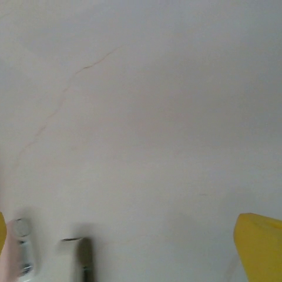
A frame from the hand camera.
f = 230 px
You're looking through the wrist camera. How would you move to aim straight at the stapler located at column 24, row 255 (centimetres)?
left 10 centimeters; down 15 centimeters

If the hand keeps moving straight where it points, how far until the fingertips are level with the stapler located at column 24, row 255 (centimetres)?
roughly 10 centimeters

